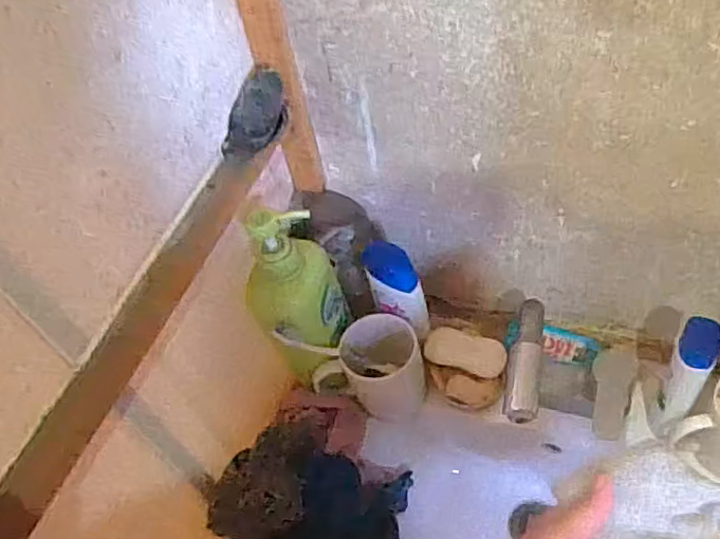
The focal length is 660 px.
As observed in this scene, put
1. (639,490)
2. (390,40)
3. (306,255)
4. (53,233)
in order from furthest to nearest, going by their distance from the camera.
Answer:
1. (306,255)
2. (390,40)
3. (53,233)
4. (639,490)

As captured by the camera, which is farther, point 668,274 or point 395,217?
point 395,217

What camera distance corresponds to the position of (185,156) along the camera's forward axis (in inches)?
22.23

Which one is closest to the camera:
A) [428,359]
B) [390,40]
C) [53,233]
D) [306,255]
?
[53,233]

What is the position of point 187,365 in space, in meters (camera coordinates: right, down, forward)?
(-0.145, 0.087, 0.606)

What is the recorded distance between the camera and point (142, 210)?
1.731 ft

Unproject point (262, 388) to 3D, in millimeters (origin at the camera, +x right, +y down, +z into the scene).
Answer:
(-107, 141, 785)

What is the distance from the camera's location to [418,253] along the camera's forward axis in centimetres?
75.4

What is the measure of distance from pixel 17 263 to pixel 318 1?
0.31 m

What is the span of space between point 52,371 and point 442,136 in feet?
1.22

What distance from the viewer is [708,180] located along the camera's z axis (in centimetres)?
53.5

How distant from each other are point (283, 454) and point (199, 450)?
0.265 feet

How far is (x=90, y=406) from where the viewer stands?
48.0 centimetres

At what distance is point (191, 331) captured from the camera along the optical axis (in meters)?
0.60

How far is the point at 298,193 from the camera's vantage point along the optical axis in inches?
28.71

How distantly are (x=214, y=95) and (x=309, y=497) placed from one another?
1.286 feet

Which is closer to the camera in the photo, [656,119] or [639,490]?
[639,490]

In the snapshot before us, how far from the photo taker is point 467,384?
2.374 feet

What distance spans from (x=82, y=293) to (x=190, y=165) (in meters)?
0.14

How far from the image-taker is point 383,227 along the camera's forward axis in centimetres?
74.7

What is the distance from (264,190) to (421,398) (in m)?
0.27

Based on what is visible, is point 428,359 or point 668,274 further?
point 428,359

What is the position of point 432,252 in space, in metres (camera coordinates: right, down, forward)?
(0.086, -0.017, 0.747)
